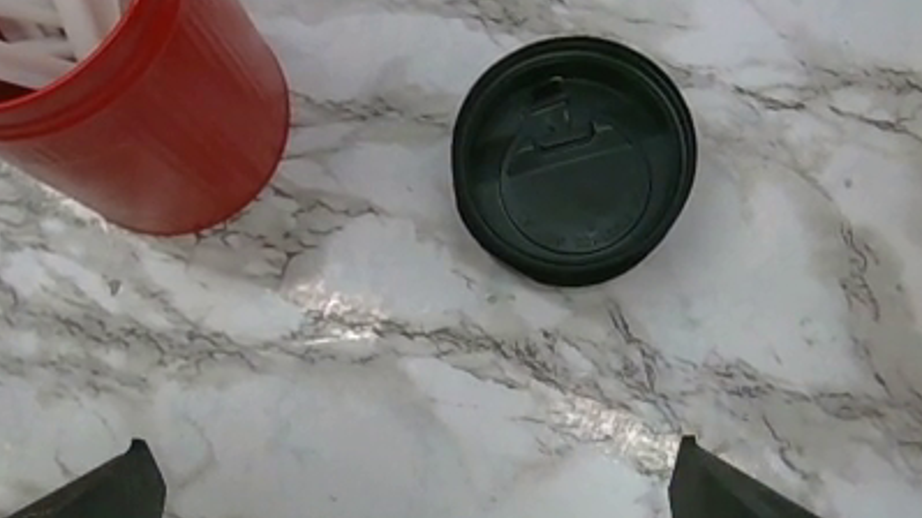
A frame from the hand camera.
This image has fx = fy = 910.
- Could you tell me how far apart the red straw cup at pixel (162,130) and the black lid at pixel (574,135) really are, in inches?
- It comes to 6.1 inches.
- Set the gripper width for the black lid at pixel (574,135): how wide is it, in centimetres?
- roughly 9.3 centimetres
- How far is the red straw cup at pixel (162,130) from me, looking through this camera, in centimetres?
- The depth is 29.9 centimetres.
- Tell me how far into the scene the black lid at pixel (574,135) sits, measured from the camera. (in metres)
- About 0.355 metres.
